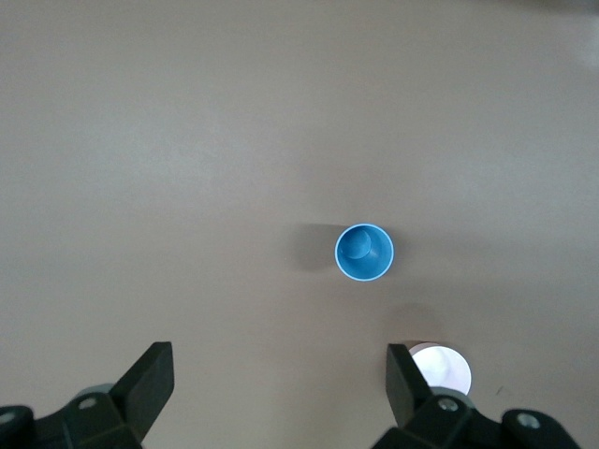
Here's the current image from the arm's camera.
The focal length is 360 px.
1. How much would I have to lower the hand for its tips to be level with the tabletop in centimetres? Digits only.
46
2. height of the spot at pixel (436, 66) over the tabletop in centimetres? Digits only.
0
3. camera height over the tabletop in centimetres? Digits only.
62
